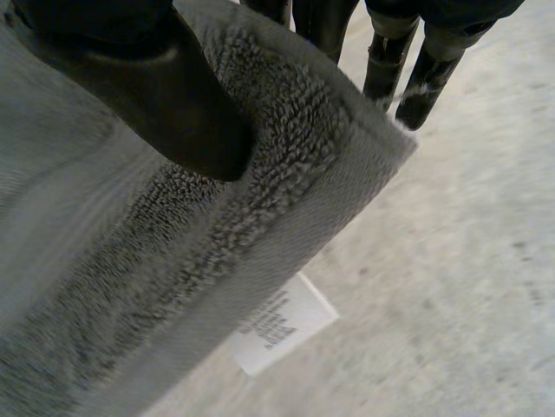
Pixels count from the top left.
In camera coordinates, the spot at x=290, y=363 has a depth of 0.472 metres.
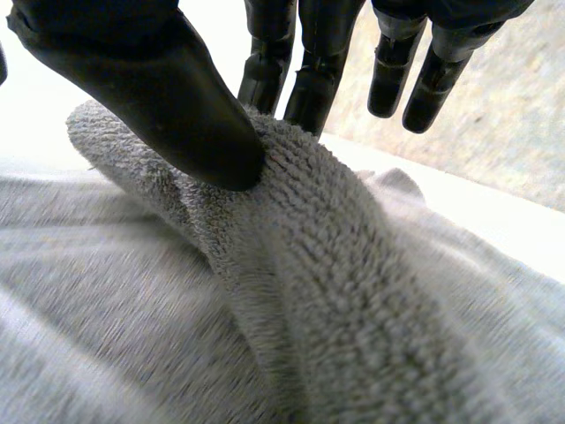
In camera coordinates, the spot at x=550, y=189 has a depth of 0.496 metres.
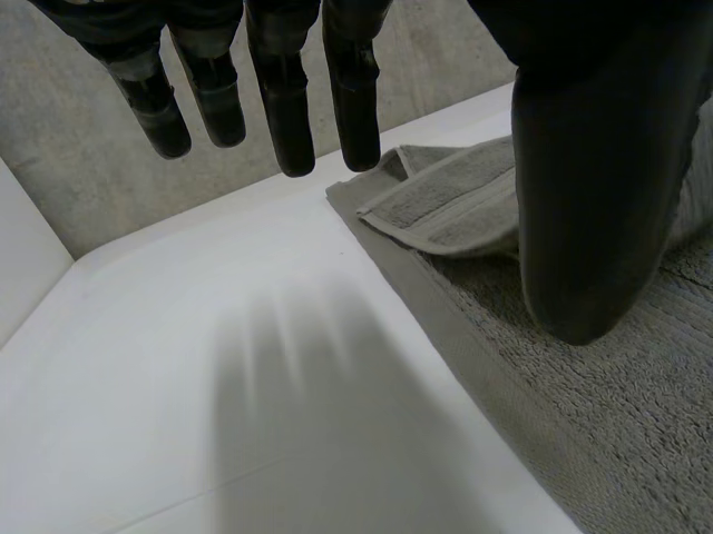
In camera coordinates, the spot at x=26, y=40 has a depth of 0.527 metres.
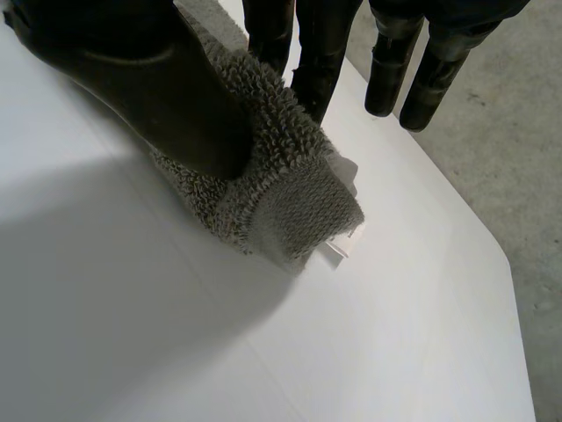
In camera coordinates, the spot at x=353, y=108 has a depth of 0.493 metres.
